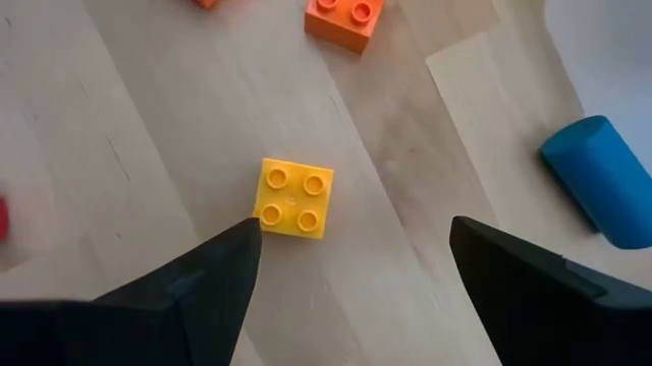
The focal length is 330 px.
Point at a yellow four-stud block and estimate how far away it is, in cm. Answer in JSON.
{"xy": [295, 198], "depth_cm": 14.6}
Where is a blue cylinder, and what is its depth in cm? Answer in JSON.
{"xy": [601, 178], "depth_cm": 15.4}
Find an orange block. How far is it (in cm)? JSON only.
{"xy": [346, 20], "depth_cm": 14.9}
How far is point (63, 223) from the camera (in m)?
0.156
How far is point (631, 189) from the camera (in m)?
0.152
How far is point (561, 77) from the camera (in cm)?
17.7
